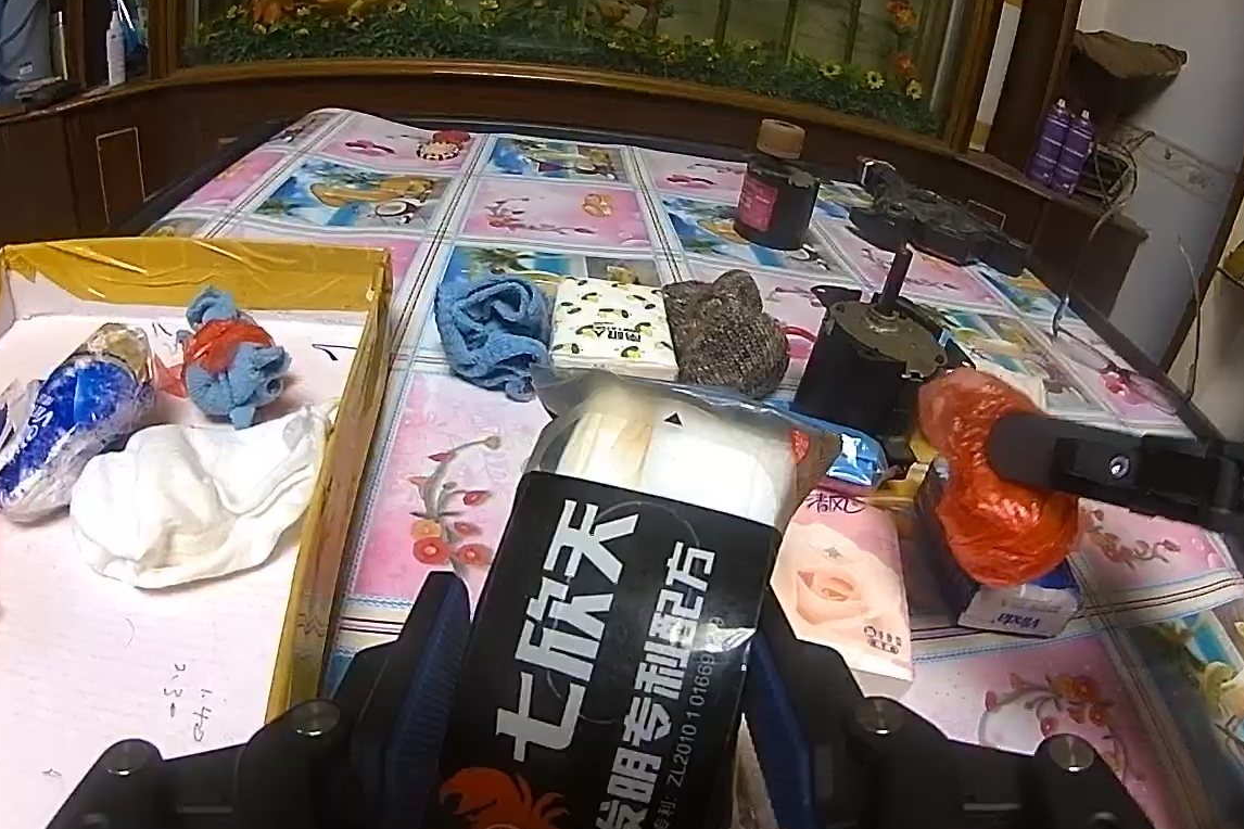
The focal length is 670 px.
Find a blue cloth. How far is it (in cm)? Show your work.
Pixel: (494, 326)
Edge pixels: (441, 337), (547, 337)
Span in the image = 547 - 441 = 106 px
Physical span: about 4.5 cm
Distance from the camera = focal length * physical span / span in the image = 670 * 4.5 / 106 = 28.4 cm
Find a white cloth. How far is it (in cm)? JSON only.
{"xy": [193, 502], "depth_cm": 17.5}
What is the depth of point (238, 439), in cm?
21.2
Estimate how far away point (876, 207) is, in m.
0.538
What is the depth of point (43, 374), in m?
0.235
